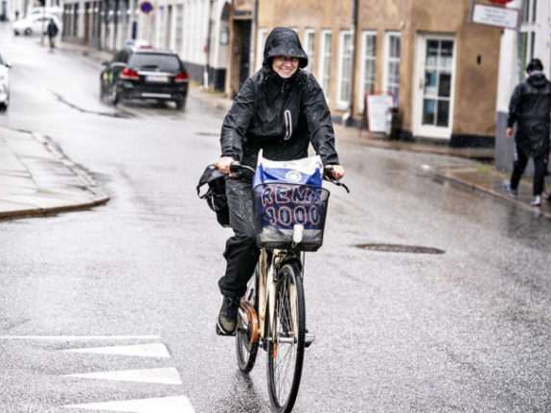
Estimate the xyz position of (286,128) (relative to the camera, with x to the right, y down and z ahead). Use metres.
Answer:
(0.06, -0.42, 6.40)

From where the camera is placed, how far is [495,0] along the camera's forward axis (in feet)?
66.5

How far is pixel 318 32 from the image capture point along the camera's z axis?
34568 millimetres

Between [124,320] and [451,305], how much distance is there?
260cm

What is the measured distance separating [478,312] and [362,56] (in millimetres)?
23314

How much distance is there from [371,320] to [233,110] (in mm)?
2434

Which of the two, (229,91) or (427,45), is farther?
(229,91)

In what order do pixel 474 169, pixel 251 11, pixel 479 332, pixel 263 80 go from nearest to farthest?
pixel 263 80, pixel 479 332, pixel 474 169, pixel 251 11

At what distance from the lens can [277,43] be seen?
634cm

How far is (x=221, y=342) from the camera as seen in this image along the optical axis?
24.2 ft

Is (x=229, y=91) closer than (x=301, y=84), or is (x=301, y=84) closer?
(x=301, y=84)

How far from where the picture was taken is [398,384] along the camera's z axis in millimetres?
6495

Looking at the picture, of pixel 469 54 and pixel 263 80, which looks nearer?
pixel 263 80

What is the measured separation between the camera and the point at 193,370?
6619mm

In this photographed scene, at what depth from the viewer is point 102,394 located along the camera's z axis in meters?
6.03

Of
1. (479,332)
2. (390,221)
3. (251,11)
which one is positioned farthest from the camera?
(251,11)

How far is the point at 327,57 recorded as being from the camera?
112 ft

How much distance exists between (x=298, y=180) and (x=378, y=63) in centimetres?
2505

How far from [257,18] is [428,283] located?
30667 millimetres

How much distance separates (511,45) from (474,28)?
20.7 feet

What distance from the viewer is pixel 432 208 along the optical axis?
1564 centimetres

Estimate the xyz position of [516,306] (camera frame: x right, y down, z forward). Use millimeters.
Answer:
(1838, 761, 9023)

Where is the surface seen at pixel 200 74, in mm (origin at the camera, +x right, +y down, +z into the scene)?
(-3161, -5593, 49894)
